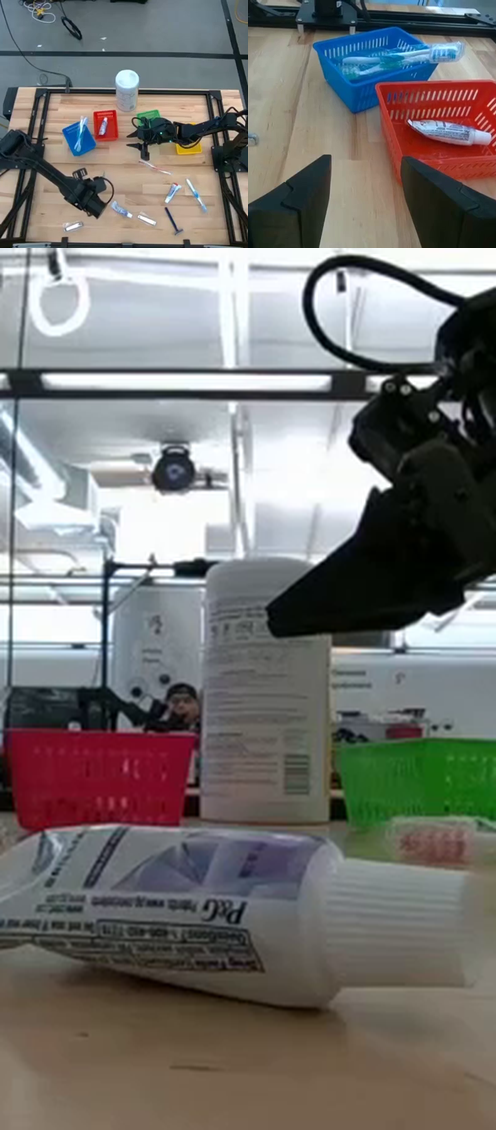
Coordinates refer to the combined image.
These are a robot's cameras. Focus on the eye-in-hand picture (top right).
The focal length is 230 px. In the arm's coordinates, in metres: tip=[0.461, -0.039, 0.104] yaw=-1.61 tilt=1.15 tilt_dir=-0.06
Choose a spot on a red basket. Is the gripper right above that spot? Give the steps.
Red basket: at (468, 127)
Going straight down, the gripper lands at: (355, 244)
Offset right in the picture ≈ 0.132 m
Offset up in the picture ≈ 0.117 m
Picture right, in the arm's axes = (cos(yaw), sin(yaw)) = (cos(-1.61), sin(-1.61)) = (-0.039, -0.999)
Picture up, in the arm's axes = (-sin(yaw), cos(yaw)) = (0.999, -0.039)
Move = offset right * picture right + offset up * picture up = 0.132 * (-0.039, -0.999) + 0.117 * (0.999, -0.039) = (0.112, -0.136) m
Target = tip + move = (0.461, -0.039) + (0.112, -0.136) = (0.573, -0.175) m
Length of the move = sqrt(0.112^2 + (-0.136)^2) = 0.176 m
Lined up (within 0.02 m)? 0.176 >= 0.02, so no
